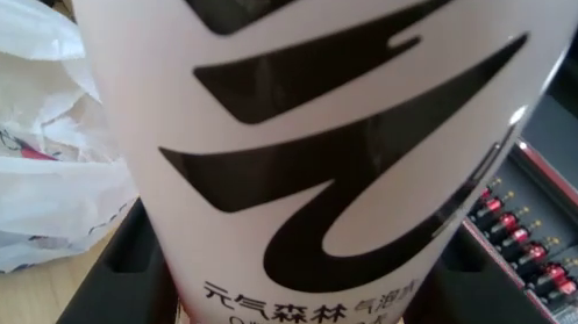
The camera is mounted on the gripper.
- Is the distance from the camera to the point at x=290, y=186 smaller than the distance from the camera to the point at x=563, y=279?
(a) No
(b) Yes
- b
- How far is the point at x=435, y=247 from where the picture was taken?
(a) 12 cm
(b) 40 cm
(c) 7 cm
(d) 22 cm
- c
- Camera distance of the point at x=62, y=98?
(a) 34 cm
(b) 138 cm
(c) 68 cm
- a
